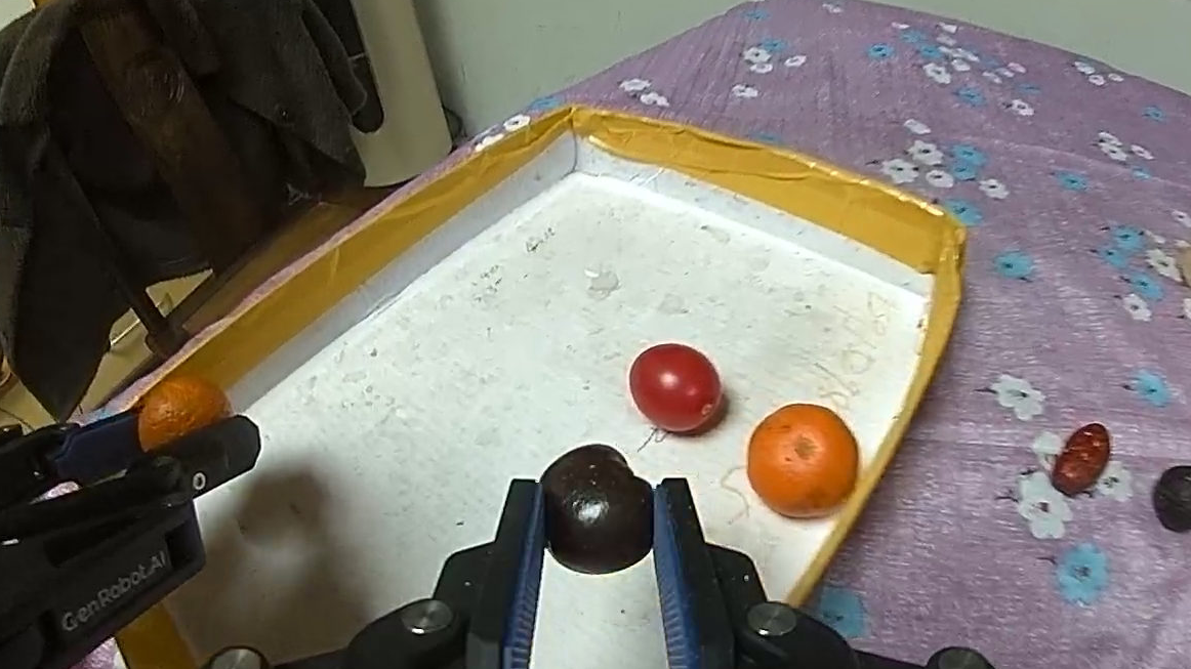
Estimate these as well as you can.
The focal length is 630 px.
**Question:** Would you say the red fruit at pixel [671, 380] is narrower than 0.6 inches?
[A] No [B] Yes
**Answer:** [A] No

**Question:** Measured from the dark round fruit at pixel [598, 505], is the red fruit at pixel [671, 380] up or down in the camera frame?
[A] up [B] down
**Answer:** [A] up

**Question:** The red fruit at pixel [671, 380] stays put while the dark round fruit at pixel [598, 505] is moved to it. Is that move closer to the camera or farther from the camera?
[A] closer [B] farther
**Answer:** [B] farther

